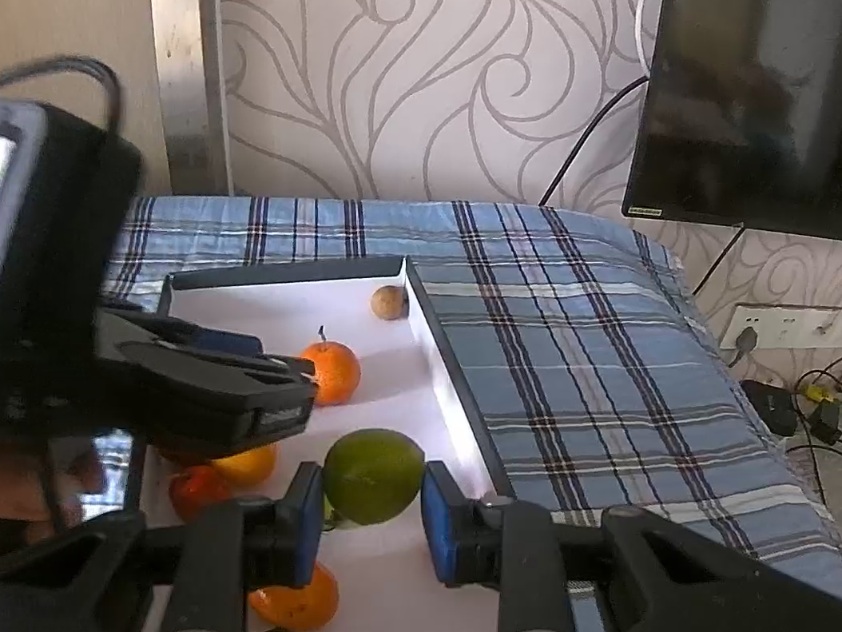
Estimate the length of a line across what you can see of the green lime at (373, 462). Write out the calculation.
Physical size ≈ 2.3 cm
Opposite edges: (373, 429), (373, 523)
Apparent size = 523 - 429 = 94 px
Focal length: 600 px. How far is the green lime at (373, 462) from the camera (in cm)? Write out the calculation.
Distance from the camera = focal length * physical size / apparent size = 600 * 2.3 / 94 = 14.7 cm
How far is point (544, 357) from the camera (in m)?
0.392
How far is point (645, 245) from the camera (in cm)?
54.8
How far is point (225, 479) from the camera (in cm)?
28.2
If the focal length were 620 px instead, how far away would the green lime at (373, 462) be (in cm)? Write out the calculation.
Distance from the camera = focal length * physical size / apparent size = 620 * 2.3 / 94 = 15.2 cm
